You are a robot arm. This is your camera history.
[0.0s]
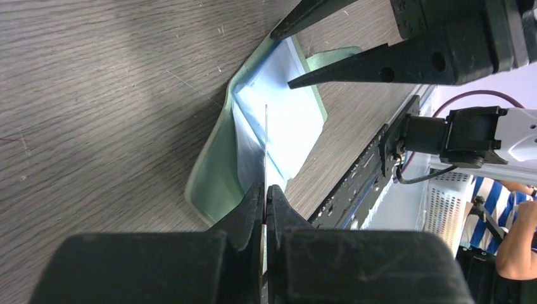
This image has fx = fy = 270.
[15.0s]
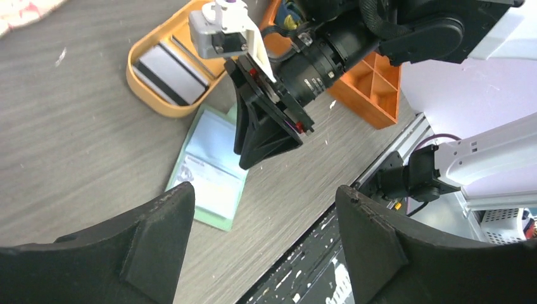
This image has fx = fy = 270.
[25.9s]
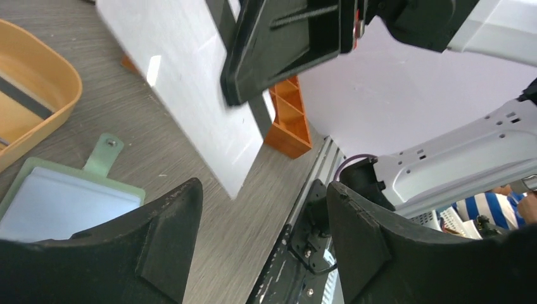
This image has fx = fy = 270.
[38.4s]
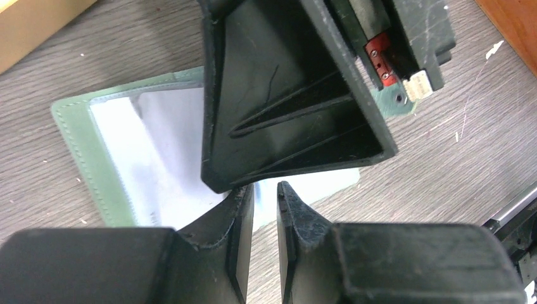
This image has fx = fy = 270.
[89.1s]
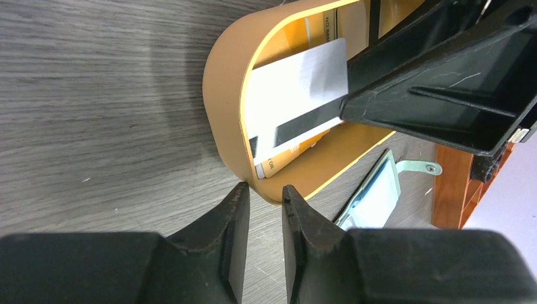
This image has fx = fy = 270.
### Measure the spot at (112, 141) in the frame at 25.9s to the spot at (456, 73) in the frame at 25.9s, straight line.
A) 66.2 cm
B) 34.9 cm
A) 66.2 cm

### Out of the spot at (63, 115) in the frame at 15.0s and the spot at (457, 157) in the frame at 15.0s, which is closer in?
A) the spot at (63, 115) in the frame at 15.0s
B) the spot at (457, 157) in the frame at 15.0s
A) the spot at (63, 115) in the frame at 15.0s

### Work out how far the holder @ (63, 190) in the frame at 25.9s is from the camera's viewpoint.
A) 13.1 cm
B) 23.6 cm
B) 23.6 cm

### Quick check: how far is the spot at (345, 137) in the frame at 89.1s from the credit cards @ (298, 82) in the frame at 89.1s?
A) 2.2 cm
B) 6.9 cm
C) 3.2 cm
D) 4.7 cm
B) 6.9 cm

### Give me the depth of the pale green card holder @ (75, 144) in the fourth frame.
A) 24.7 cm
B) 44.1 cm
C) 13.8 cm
C) 13.8 cm

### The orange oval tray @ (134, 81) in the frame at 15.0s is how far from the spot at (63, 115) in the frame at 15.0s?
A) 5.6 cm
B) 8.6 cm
B) 8.6 cm

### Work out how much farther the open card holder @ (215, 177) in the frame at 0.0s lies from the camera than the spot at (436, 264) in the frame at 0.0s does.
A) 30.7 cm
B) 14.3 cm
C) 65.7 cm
B) 14.3 cm

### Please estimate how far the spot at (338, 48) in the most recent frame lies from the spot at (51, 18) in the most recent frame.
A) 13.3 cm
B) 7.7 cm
A) 13.3 cm

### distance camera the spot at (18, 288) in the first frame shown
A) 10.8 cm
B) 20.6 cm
A) 10.8 cm

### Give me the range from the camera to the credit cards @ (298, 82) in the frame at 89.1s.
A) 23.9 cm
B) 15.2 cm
B) 15.2 cm

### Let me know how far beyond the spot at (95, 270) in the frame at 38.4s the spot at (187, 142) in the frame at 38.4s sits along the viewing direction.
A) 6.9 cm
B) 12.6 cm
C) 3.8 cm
B) 12.6 cm

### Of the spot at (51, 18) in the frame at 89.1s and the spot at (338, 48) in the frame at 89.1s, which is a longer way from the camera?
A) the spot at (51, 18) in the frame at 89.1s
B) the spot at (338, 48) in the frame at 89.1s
B) the spot at (338, 48) in the frame at 89.1s

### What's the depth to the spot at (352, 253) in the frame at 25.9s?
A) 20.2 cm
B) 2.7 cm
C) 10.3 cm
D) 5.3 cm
C) 10.3 cm

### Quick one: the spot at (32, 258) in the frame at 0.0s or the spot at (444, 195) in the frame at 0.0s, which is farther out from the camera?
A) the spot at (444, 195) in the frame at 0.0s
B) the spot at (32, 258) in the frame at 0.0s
A) the spot at (444, 195) in the frame at 0.0s

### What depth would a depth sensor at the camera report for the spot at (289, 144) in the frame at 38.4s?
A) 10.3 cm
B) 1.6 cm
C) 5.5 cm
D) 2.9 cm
A) 10.3 cm

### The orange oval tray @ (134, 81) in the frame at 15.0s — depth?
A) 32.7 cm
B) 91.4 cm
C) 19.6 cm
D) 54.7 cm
A) 32.7 cm

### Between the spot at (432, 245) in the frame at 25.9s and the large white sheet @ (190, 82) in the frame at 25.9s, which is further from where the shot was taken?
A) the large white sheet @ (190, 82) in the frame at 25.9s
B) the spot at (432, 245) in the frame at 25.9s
A) the large white sheet @ (190, 82) in the frame at 25.9s

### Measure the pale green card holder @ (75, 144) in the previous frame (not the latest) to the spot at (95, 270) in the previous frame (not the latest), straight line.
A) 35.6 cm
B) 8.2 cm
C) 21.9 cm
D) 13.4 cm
D) 13.4 cm

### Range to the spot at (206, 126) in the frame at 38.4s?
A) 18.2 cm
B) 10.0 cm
B) 10.0 cm

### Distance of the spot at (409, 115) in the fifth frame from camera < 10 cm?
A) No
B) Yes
A) No

